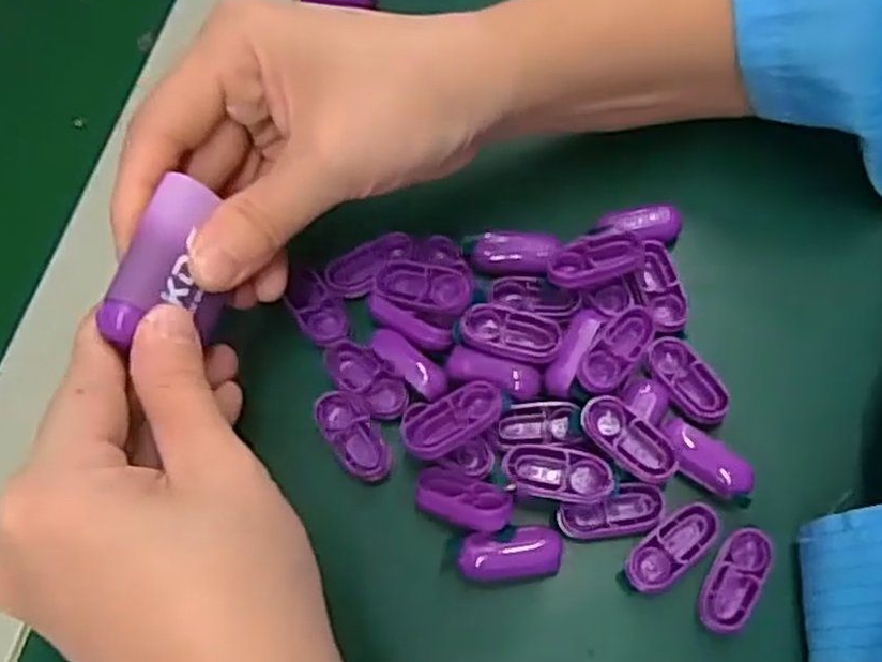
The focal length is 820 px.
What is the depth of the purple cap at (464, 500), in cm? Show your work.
Edge pixels: (417, 484), (511, 520)
True size ≈ 3.2 cm
Size in the image = √((511 - 417)² + (520 - 484)²) = 101 px
Distance = focal length · true size / size in the image = 820 · 3.2 / 101 = 26.0 cm
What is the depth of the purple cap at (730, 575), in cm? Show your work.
Edge pixels: (757, 528), (713, 634)
True size ≈ 3.6 cm
Size in the image = √((757 - 713)² + (634 - 528)²) = 115 px
Distance = focal length · true size / size in the image = 820 · 3.6 / 115 = 25.7 cm
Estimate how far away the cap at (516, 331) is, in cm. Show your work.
Edge pixels: (460, 320), (559, 345)
True size ≈ 3.5 cm
Size in the image = √((559 - 460)² + (345 - 320)²) = 102 px
Distance = focal length · true size / size in the image = 820 · 3.5 / 102 = 28.1 cm
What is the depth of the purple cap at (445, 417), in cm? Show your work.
Edge pixels: (402, 441), (502, 399)
True size ≈ 3.6 cm
Size in the image = √((502 - 402)² + (441 - 399)²) = 108 px
Distance = focal length · true size / size in the image = 820 · 3.6 / 108 = 27.3 cm
